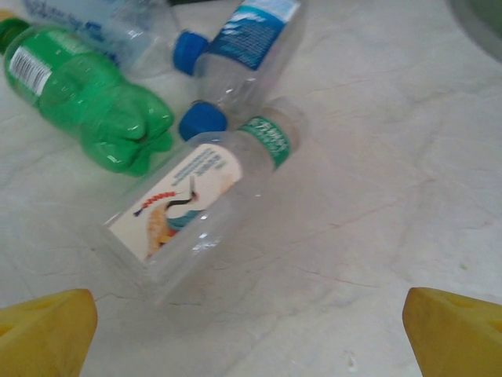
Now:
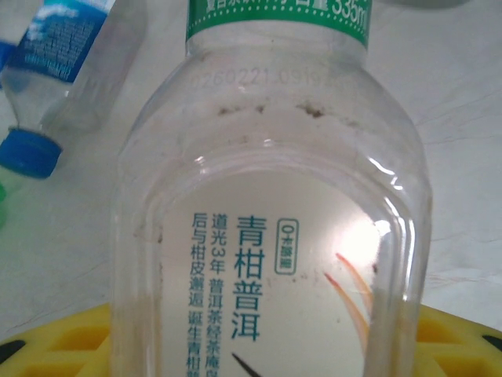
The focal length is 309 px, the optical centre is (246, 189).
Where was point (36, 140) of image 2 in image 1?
[214, 112]
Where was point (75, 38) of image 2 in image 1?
[261, 37]
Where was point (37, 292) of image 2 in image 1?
hidden
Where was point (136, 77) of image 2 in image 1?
[284, 83]
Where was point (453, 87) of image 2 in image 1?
out of view
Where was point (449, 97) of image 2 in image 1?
out of view
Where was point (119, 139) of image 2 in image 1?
hidden
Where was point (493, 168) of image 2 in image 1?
out of view
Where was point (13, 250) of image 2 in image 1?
hidden
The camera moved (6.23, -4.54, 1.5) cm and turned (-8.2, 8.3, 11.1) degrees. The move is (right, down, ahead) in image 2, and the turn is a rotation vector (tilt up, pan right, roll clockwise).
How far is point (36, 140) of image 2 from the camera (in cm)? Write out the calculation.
In image 1: (214, 112)
Lens distortion: small
With the camera's turn undone = (214, 112) rotated by (8.2, -8.3, -11.1) degrees = (145, 73)
Disparity in x = 145 − 36 = 109 px
Pixels from centre = 145 − 246 = -101 px
Depth = (focal length × move right − pixels from centre × move ahead) / disparity = (309 × 6.23 − (-101) × 1.5) / 109 = (1925.07 − (-151.5)) / 109 = 2076.57 / 109 = 19.1 cm
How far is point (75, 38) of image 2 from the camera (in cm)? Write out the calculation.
In image 1: (261, 37)
Lens distortion: small
With the camera's turn undone = (261, 37) rotated by (8.2, -8.3, -11.1) degrees = (179, -20)
Disparity in x = 179 − 75 = 104 px
Pixels from centre = 179 − 246 = -67 px
Depth = (focal length × move right − pixels from centre × move ahead) / disparity = (309 × 6.23 − (-67) × 1.5) / 104 = (1925.07 − (-100.5)) / 104 = 2025.57 / 104 = 19.5 cm
